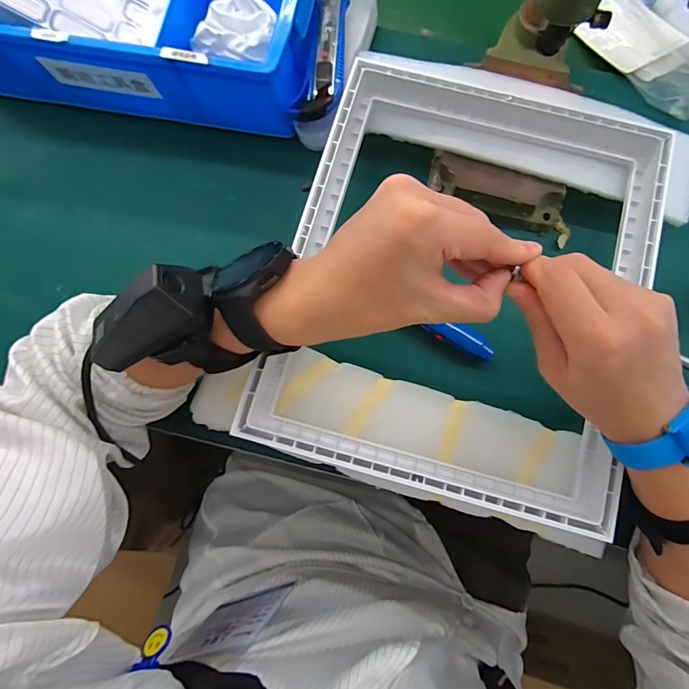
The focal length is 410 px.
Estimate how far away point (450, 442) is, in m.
0.310
